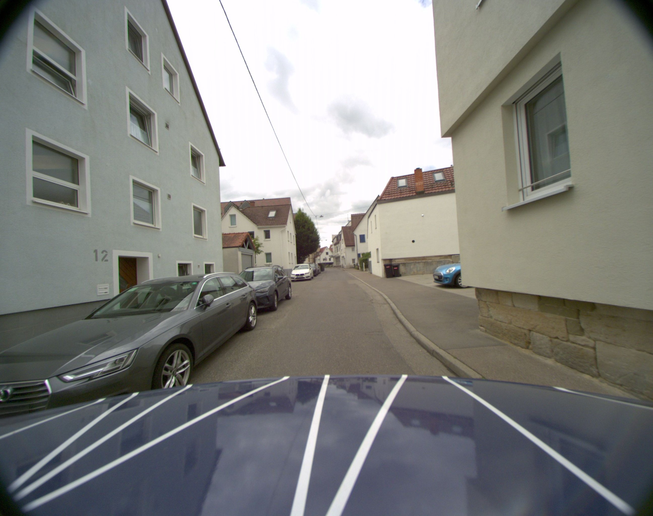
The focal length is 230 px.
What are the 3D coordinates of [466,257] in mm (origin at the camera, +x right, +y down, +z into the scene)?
(2525, -58, 4185)

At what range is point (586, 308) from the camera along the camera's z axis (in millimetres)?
2264

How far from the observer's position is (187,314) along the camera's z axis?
3.91m

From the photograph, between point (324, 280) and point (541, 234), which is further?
point (324, 280)

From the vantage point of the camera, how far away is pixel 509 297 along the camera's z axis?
322 cm

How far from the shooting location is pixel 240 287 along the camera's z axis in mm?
5530

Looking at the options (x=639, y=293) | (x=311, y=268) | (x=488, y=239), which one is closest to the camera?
(x=639, y=293)

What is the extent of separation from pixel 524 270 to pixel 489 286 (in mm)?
732

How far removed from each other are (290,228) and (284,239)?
2.59 meters

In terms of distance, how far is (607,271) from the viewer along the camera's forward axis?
6.84 feet

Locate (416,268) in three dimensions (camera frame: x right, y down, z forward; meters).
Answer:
(6.27, 0.54, 16.28)

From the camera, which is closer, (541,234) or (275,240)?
(541,234)

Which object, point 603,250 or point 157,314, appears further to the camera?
point 157,314

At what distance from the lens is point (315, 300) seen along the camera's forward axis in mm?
9909

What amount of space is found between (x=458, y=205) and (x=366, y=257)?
2804cm

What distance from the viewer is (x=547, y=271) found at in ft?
8.66

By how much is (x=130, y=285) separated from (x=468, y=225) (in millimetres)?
9461

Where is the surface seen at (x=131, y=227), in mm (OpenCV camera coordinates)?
(-5950, -996, 6953)

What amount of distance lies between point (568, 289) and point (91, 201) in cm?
943

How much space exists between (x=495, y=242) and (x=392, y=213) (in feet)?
45.9

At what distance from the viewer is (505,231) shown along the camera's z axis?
324 centimetres

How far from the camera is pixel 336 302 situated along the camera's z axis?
9.27 metres

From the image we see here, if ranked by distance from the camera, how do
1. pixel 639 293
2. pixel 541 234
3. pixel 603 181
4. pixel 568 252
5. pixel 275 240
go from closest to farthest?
1. pixel 639 293
2. pixel 603 181
3. pixel 568 252
4. pixel 541 234
5. pixel 275 240
